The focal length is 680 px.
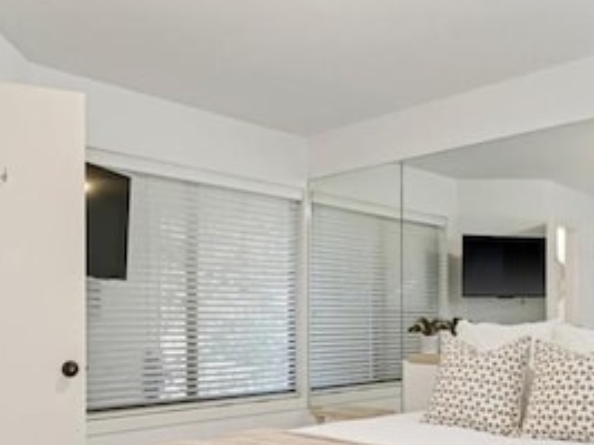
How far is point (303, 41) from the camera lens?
11.2 feet

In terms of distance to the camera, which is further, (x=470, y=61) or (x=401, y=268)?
(x=401, y=268)

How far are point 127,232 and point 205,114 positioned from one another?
1012mm

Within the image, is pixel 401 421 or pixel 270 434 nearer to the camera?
pixel 270 434

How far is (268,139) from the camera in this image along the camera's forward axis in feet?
15.8

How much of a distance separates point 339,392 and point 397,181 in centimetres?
148

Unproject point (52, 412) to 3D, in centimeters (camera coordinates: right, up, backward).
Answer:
(-107, -83, -284)

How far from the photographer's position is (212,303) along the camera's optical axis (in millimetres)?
4352

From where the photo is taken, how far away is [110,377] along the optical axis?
3757 millimetres

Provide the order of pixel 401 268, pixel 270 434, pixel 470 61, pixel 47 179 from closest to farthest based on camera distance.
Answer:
pixel 270 434 → pixel 47 179 → pixel 470 61 → pixel 401 268

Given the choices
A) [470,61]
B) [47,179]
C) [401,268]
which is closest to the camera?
[47,179]

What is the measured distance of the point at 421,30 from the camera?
10.7 ft

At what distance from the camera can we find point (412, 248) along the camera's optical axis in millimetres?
4310

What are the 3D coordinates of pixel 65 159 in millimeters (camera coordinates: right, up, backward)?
(-1021, 268, -3033)

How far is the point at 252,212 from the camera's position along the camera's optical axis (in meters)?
4.68

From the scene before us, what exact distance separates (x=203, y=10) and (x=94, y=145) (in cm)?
115

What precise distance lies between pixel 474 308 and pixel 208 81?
6.45 feet

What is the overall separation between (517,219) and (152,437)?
2.38 metres

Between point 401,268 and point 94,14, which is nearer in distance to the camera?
point 94,14

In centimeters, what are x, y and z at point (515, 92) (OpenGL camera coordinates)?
(113, 66, -377)

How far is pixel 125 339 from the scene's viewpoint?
387 centimetres

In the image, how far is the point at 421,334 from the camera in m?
4.16

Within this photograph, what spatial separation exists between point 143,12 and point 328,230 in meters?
2.17
